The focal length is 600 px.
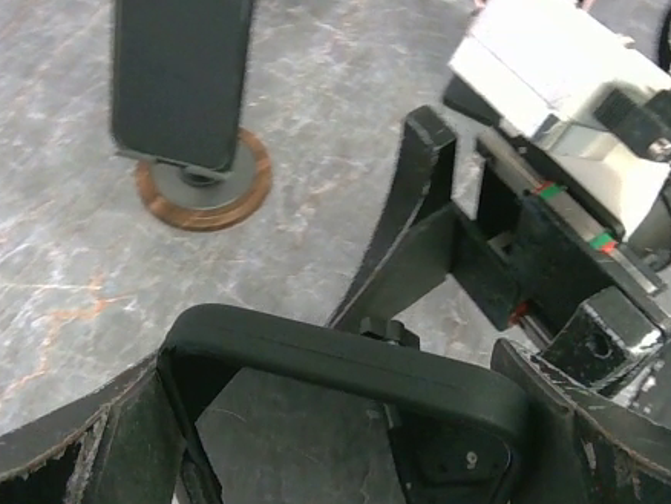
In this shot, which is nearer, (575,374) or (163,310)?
(575,374)

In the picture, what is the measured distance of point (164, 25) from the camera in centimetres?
32.9

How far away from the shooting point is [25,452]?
8.1cm

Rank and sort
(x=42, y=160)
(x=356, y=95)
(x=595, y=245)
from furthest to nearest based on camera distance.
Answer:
(x=356, y=95)
(x=42, y=160)
(x=595, y=245)

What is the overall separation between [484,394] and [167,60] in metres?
0.289

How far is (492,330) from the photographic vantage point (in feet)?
1.287

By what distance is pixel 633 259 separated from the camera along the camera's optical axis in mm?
181

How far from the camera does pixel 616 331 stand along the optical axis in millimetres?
164

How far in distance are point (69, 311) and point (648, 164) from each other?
1.091 ft

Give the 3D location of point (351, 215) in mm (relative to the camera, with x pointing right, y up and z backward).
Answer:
(12, 25, -426)

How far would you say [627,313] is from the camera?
0.550 ft

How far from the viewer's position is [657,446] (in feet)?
0.261

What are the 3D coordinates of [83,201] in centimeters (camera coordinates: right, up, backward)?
(-17.1, 3.4, -41.3)

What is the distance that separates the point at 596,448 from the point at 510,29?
10.8cm

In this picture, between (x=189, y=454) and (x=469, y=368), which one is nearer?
(x=469, y=368)

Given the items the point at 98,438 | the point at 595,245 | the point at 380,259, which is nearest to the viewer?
the point at 98,438

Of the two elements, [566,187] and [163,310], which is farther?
[163,310]

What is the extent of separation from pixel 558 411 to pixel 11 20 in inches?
20.87

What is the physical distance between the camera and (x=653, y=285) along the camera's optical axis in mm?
177

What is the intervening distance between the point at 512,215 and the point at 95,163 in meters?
0.315

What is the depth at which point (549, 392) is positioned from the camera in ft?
0.341

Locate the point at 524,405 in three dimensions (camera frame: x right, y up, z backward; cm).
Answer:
(3.5, -2.9, -11.0)

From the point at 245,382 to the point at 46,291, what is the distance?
307mm
